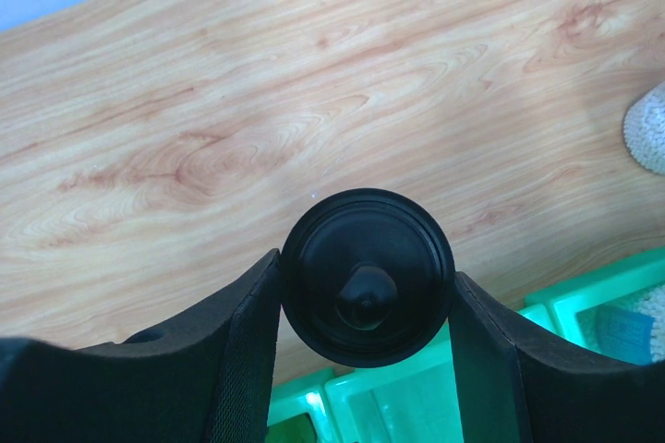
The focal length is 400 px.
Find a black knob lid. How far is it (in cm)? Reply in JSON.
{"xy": [373, 314], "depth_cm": 11.5}
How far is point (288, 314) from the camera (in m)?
0.102
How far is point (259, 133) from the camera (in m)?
0.290
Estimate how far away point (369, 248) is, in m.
0.133
